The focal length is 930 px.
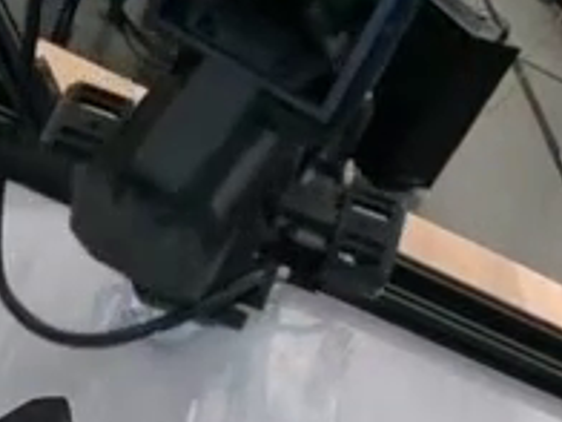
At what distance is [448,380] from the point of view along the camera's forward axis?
2.090 ft

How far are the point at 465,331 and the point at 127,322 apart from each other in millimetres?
271

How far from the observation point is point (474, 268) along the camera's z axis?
0.795 metres

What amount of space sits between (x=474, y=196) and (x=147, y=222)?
2.910 metres

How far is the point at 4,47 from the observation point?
590 millimetres

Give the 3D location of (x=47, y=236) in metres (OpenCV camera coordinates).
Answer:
(-0.142, 0.016, 0.563)

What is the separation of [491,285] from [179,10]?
51.9 cm

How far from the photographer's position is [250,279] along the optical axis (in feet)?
1.328

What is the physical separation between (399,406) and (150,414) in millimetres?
181

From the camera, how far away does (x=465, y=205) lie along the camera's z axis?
307.6 cm

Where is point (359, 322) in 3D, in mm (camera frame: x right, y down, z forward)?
(55, 79, 644)

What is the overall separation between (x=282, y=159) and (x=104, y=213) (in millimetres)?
67

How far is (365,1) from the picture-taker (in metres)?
0.318

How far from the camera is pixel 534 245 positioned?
305.8 cm

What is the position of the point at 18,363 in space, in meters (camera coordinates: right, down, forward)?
(-0.133, 0.077, 0.463)

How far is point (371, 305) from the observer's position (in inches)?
26.00

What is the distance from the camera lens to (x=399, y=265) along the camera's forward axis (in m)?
0.714
